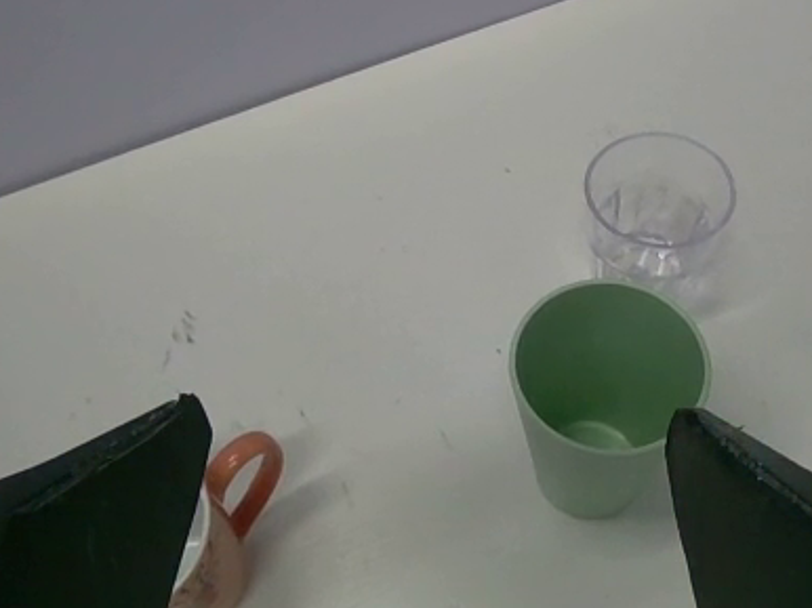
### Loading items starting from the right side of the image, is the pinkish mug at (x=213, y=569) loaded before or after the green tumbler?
after

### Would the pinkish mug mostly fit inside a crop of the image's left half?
yes

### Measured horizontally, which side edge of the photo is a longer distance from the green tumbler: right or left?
left

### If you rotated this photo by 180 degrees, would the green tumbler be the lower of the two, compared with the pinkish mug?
yes

